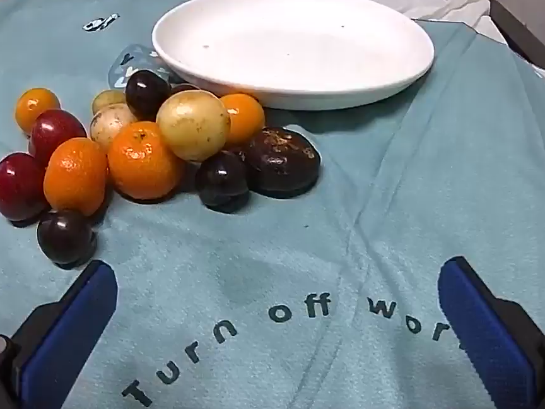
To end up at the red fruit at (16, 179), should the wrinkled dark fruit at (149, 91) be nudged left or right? left
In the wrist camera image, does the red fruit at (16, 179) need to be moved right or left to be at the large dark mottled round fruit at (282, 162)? right
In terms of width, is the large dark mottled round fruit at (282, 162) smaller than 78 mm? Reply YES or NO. YES
